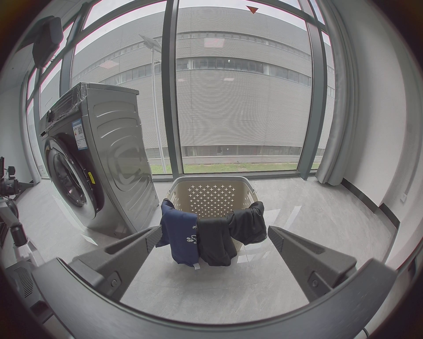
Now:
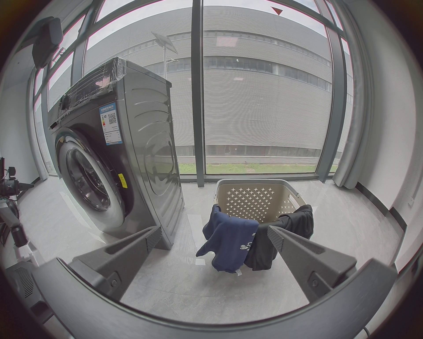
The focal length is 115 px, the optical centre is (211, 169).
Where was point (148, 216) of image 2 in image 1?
[114, 209]
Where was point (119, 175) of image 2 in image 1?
[88, 173]
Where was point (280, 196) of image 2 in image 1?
[241, 193]
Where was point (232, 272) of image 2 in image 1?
[191, 265]
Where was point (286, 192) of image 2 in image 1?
[245, 189]
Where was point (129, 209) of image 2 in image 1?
[101, 204]
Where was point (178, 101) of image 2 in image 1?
[153, 105]
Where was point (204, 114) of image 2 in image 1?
[178, 116]
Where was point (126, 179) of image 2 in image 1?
[94, 177]
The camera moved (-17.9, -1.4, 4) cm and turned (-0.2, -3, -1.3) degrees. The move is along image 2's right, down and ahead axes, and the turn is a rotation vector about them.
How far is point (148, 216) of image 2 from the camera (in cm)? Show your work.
Match in image 1: (114, 209)
Lens distortion: too large to triangulate
Estimated depth ≈ 38.9 cm
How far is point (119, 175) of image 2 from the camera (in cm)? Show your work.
Match in image 1: (88, 173)
Lens distortion: too large to triangulate
Estimated depth ≈ 30.4 cm
